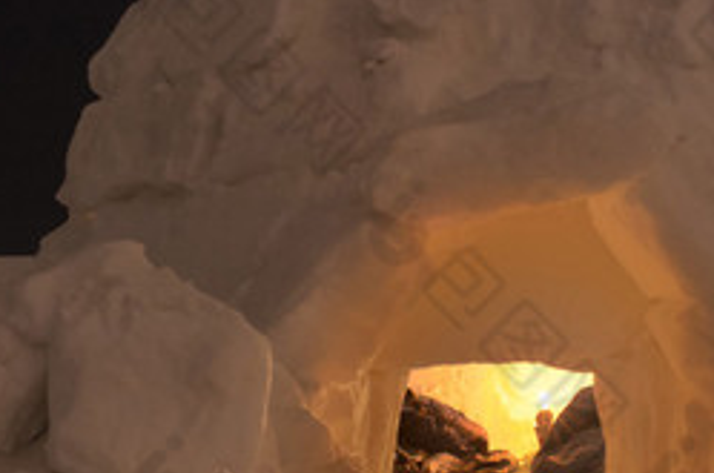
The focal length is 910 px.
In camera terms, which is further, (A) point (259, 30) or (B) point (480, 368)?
(B) point (480, 368)

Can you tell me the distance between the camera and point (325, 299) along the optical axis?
3289 millimetres

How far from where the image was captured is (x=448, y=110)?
3411mm

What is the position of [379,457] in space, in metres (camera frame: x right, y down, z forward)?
(0.12, 1.09, 4.48)

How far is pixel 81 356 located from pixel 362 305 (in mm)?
1178

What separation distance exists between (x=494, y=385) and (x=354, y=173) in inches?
251

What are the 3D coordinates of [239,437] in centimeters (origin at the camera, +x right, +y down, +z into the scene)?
(-30, 53, 241)

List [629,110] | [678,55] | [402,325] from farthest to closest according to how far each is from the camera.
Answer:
[402,325], [678,55], [629,110]

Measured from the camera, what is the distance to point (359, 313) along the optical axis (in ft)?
11.0

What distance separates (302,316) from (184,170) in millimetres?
979

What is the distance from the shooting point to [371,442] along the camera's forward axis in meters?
4.34

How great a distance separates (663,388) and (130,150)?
2.62 m

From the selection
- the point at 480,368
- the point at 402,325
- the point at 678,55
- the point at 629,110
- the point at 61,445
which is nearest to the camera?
the point at 61,445

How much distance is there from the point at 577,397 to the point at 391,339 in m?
4.89

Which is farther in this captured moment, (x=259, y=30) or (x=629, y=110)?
(x=259, y=30)

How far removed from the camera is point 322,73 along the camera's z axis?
3.82m

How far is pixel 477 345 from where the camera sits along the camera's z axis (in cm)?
411

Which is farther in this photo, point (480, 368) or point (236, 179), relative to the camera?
point (480, 368)

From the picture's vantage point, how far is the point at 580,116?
303 cm

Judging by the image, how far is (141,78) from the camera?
4.28 m

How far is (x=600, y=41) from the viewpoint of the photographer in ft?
11.7

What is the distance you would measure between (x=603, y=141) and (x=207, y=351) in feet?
4.89

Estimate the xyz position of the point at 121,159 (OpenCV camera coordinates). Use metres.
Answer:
(-0.99, -0.32, 4.13)
